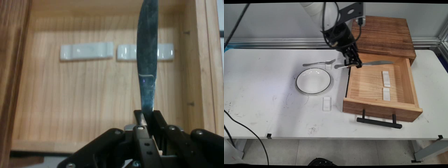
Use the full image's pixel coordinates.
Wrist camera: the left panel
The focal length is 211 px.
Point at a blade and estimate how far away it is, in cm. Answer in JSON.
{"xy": [147, 63], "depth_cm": 16.7}
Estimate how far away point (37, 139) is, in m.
0.42
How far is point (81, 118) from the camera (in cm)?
41.8
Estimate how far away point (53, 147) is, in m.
0.33
